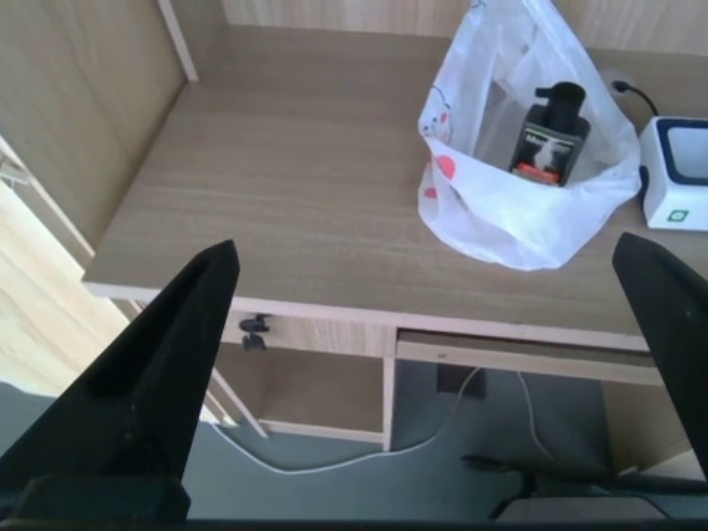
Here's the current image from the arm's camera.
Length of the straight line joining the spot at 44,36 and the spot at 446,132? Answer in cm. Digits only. 37.3
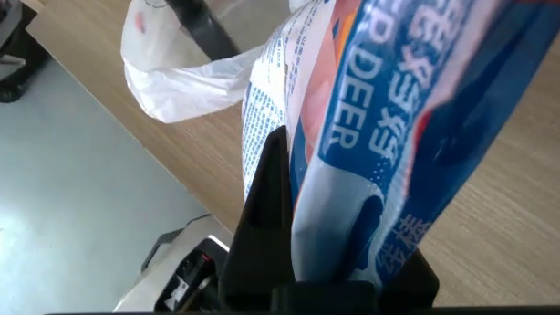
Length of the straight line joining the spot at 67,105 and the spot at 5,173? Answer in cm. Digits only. 49.3
